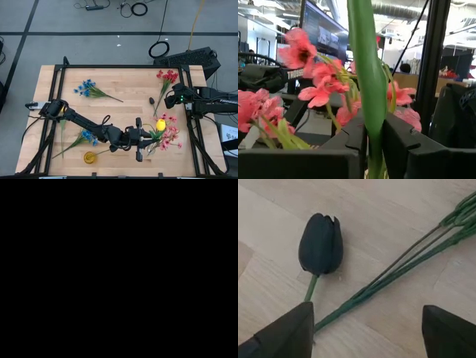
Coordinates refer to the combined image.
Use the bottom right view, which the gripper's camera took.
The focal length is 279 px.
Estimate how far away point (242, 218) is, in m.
0.267
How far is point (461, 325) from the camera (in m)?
0.085
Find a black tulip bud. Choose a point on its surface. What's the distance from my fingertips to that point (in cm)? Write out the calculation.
Where the fingertips would meet: at (370, 312), depth ≈ 10.9 cm
Black tulip bud: at (321, 244), depth ≈ 20.4 cm
Ahead = object depth - fingertip depth = 20.4 - 10.9 = 9.5 cm
Right of the fingertips ≈ -2.6 cm
Down from the fingertips ≈ -3.4 cm
Distance = √(ahead² + right² + down²) = √(9.5² + (-2.6)² + (-3.4)²) = 10.4 cm
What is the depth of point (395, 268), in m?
0.214
